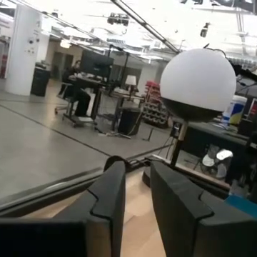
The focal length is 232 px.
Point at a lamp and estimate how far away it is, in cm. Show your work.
Position in the image: (198, 81)
Edges: (161, 78), (208, 120)
Size in pixels = sqrt((208 - 161)^2 + (120 - 78)^2) = 63 px
Physical size: about 17.3 cm
Distance from the camera = focal length * physical size / size in pixels = 232 * 17.3 / 63 = 63.7 cm
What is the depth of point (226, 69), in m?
0.61
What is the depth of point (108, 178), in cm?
8.5
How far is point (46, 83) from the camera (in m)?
5.25
